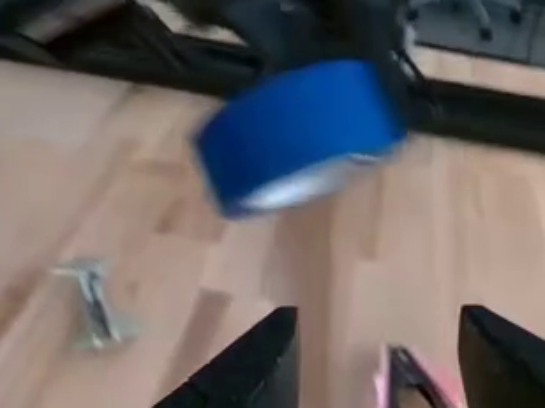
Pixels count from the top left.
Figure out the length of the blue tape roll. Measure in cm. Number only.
5
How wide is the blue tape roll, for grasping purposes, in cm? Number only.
3
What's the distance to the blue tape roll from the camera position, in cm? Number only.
14
